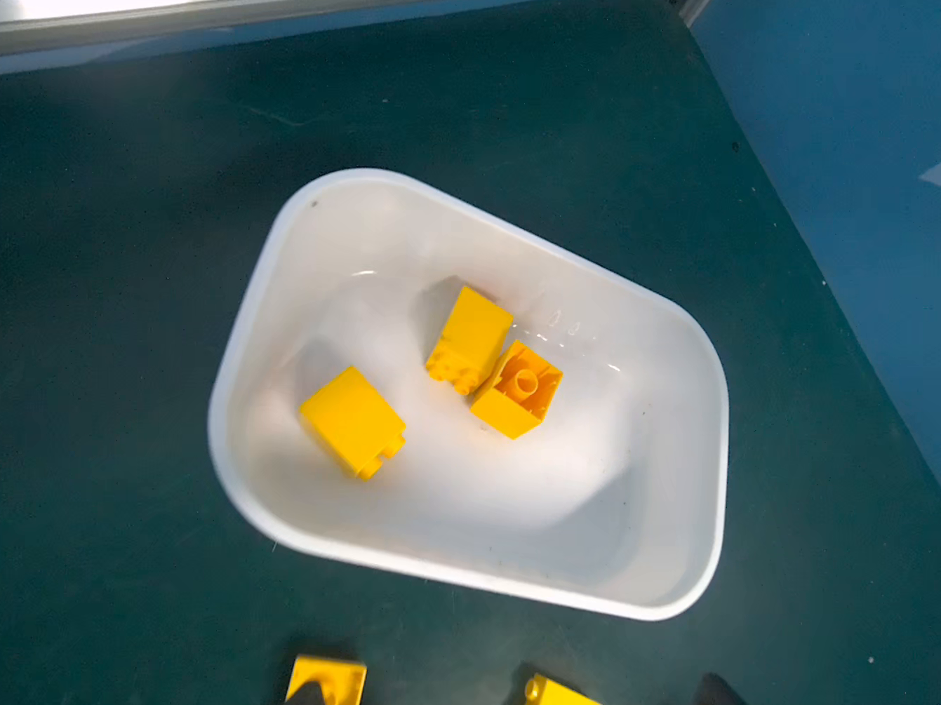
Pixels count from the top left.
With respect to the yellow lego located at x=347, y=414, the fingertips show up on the right side of the frame.
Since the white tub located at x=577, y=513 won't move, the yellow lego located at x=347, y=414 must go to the right in the image to meet it.
